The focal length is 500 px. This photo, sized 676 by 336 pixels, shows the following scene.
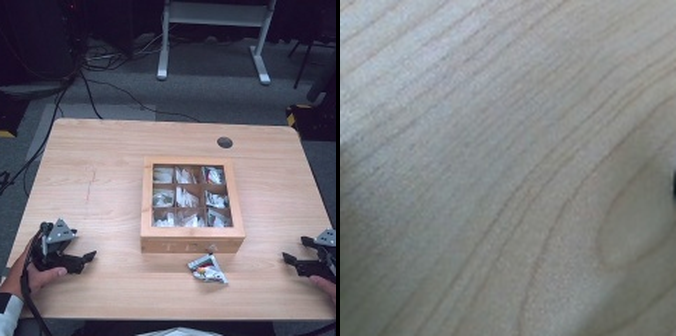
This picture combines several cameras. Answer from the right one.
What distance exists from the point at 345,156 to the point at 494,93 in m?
0.04

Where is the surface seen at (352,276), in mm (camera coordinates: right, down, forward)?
(-29, 20, 92)

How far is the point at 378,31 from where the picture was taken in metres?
0.11

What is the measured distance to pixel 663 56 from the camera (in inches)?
4.63

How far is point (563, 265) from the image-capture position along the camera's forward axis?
98 millimetres

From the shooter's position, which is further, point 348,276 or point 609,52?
point 609,52

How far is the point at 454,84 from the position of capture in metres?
0.11

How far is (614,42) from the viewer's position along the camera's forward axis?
4.64 inches

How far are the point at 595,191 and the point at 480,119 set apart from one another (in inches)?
1.10

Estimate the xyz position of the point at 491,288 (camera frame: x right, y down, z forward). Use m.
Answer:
(-0.003, 0.022, 0.095)

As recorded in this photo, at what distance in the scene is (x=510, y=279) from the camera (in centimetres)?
9.6

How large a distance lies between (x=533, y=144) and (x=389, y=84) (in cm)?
3.4

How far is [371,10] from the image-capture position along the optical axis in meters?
0.11

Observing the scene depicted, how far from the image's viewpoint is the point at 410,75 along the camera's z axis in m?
0.11

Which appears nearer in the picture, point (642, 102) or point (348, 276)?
point (348, 276)

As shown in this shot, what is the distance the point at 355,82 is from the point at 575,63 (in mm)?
50

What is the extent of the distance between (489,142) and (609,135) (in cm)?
2.6

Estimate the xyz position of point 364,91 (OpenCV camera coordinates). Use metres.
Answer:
(-0.031, -0.017, 0.106)

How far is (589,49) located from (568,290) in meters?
0.05

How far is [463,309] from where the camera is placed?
9.3 centimetres
